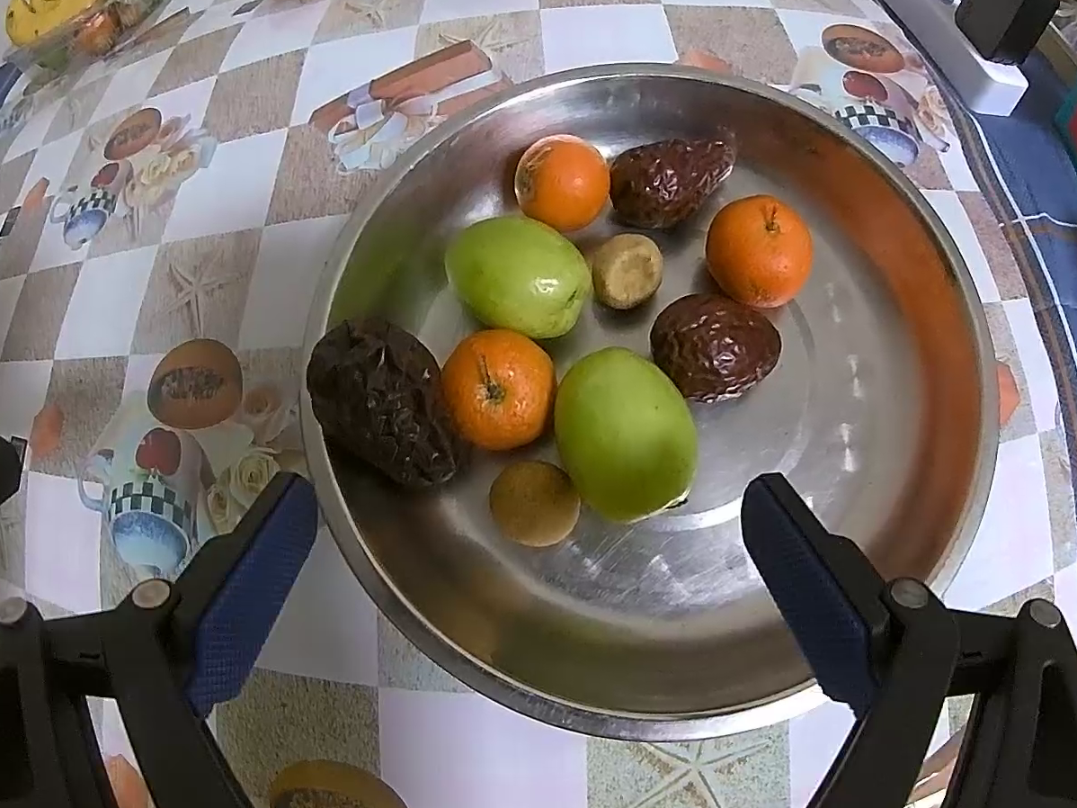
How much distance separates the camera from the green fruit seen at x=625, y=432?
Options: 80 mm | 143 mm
143 mm
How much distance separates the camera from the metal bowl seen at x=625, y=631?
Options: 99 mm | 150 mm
150 mm
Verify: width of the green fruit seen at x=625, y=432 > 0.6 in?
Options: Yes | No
Yes
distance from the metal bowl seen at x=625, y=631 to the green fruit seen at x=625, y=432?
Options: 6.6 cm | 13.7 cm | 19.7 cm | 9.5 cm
6.6 cm
